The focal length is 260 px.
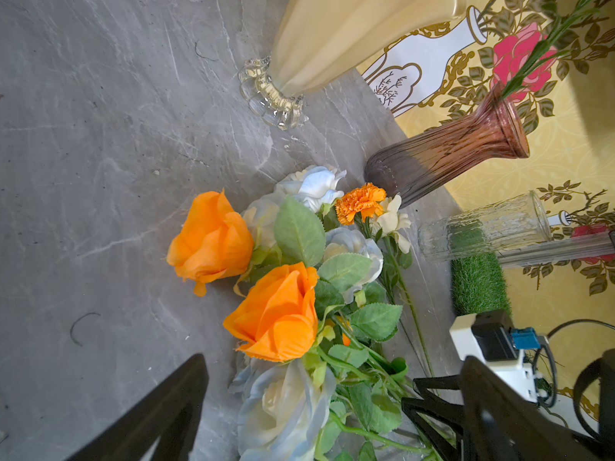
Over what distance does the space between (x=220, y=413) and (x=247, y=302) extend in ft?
0.370

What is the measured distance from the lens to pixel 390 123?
21.94 inches

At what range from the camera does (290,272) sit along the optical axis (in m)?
0.183

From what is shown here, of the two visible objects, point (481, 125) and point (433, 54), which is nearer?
point (481, 125)

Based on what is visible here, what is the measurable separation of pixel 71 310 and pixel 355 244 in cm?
21.9

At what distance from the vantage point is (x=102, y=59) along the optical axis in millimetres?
240

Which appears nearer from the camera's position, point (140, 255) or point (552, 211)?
point (140, 255)

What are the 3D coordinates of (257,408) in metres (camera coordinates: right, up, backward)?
(-0.035, -0.120, -0.192)

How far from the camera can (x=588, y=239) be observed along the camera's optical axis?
25.78 inches

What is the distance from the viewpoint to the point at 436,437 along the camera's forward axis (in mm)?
254

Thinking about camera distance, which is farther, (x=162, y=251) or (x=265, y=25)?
(x=265, y=25)

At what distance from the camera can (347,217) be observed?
348 millimetres

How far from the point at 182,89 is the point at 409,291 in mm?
423

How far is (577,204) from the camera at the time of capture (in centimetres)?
60.7

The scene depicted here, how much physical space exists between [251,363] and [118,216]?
154 millimetres

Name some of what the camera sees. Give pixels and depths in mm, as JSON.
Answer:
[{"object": "orange marigold", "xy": [359, 202], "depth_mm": 342}]

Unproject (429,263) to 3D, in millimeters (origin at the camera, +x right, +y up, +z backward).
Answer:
(250, -63, -506)

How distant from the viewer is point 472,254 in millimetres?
446
